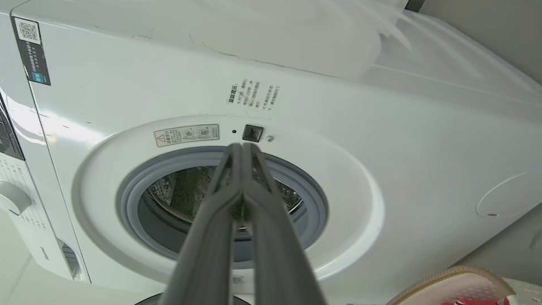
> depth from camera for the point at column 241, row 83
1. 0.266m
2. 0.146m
1
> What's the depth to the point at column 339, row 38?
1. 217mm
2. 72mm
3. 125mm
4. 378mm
4
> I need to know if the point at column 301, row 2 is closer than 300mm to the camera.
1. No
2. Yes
1
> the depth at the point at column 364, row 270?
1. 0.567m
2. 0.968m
1
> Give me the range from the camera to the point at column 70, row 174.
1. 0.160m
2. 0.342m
2
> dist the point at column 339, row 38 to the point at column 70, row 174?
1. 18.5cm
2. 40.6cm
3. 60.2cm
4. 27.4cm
2
